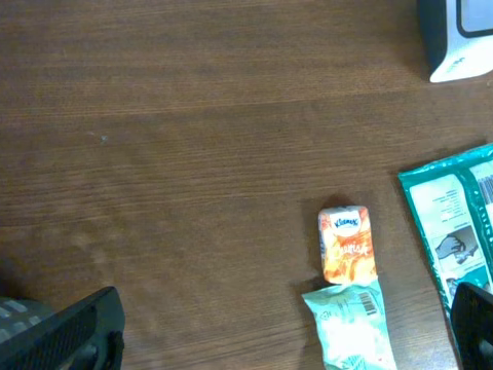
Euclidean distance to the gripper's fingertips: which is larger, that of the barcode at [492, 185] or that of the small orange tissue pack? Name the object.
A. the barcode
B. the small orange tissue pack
A.
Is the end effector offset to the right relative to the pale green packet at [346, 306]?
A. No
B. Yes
A.
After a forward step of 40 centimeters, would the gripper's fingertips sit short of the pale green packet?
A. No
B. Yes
A.
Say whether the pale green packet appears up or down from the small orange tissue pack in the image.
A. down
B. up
A.
